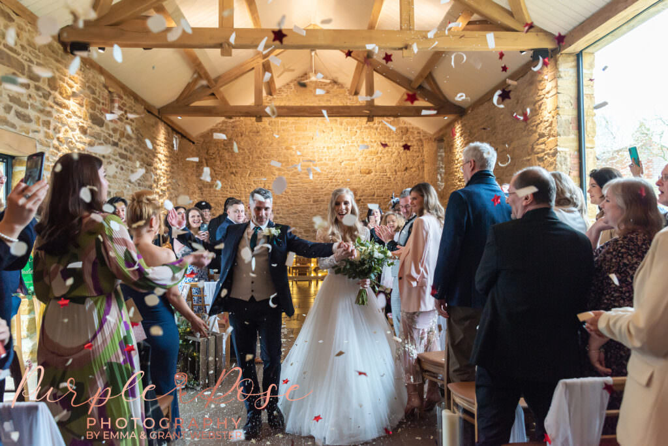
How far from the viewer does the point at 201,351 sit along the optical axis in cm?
344

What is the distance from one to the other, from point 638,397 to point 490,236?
2.45 ft

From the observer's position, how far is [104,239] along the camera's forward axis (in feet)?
4.92

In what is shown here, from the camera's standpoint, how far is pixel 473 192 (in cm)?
234

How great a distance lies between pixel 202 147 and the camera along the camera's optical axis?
37.9 ft

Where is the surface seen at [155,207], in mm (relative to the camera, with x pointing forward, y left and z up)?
(2291, 967, 81)

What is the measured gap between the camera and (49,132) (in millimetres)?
4957

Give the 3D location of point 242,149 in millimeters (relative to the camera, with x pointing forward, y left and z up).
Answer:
(11445, 2482, 1996)

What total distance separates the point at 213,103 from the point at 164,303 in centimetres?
854

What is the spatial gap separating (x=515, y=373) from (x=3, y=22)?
17.4 ft

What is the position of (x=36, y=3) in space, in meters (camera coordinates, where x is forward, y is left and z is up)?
(4.46, 3.15, 2.32)

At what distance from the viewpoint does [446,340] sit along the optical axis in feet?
7.61

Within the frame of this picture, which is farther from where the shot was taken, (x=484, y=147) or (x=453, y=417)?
(x=484, y=147)

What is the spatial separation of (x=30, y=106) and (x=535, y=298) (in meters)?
5.28

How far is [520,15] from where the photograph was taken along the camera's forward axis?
5457 mm

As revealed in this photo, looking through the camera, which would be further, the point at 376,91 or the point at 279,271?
the point at 376,91

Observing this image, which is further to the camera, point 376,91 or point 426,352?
point 376,91

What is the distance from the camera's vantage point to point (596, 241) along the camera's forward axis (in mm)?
2541

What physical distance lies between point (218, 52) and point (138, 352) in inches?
292

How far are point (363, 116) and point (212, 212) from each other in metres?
5.18

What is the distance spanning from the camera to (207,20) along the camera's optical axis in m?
6.89

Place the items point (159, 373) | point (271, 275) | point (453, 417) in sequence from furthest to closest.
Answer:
point (271, 275) > point (159, 373) > point (453, 417)

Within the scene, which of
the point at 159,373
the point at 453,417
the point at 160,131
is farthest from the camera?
the point at 160,131
